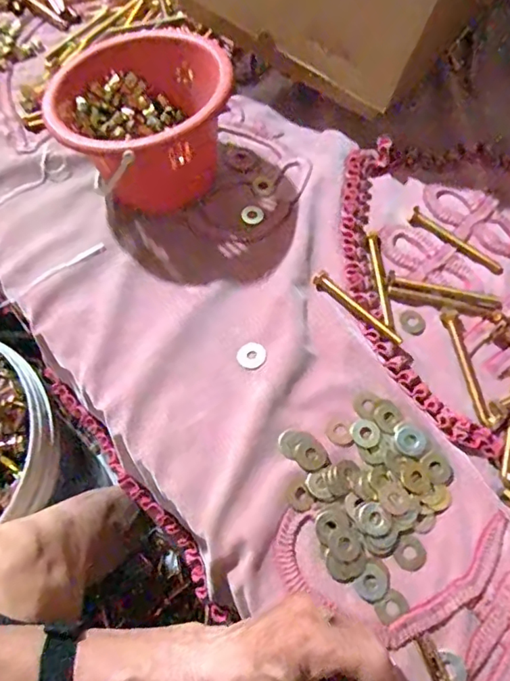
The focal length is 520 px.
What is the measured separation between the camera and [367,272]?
1.691 feet

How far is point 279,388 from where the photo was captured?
468 mm

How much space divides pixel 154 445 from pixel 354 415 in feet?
0.576

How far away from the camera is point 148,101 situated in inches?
22.23

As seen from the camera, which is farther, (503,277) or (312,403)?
(503,277)

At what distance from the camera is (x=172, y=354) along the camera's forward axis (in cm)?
49.2

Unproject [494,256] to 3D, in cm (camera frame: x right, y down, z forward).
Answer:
(24.3, -8.5, 53.0)

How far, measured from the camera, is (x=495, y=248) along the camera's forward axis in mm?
533

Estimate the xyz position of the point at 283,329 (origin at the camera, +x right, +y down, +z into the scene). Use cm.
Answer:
(2.7, -1.1, 49.6)

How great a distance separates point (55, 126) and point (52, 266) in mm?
136

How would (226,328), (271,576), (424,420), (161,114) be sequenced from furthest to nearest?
(161,114)
(226,328)
(424,420)
(271,576)

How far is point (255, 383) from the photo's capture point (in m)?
0.472

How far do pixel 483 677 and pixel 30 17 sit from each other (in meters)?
0.875

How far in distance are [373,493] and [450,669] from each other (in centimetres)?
13.0

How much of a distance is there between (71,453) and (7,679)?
0.597 meters

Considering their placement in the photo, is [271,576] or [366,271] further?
[366,271]

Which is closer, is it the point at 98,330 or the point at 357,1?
the point at 98,330

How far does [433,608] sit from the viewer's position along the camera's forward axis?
15.36 inches

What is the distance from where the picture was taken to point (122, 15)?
0.691 metres

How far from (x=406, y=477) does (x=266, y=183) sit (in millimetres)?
346

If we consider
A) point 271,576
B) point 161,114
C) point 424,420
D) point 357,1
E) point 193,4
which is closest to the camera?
point 271,576

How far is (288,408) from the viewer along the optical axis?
0.457 m

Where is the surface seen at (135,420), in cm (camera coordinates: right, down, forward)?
(-10.6, 7.0, 46.4)
